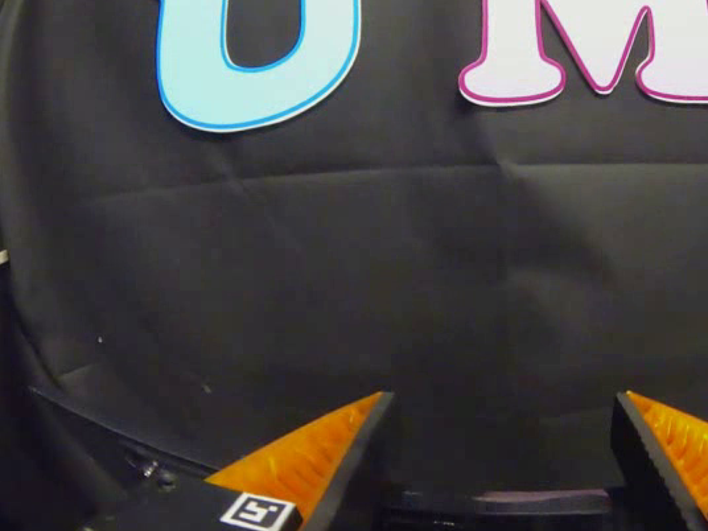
Report the depth value at the spot at pixel 519,28. I need it in mm.

around 366 millimeters

Report the depth value at the spot at pixel 473,311. I need it in mm.

around 481 millimeters

Report the depth value at the spot at pixel 548,215. I need it in mm.

around 427 millimeters

Report the depth value at the spot at pixel 223,435. I need it in mm.

around 654 millimeters

Report the depth value at the spot at pixel 461,98. I need it in mm.

around 408 millimeters

Report the depth value at the spot at pixel 569,276. I need it in mm.

around 443 millimeters

what is distance of the spot at pixel 254,312 to the camera
I need it in mm.

around 549 millimeters

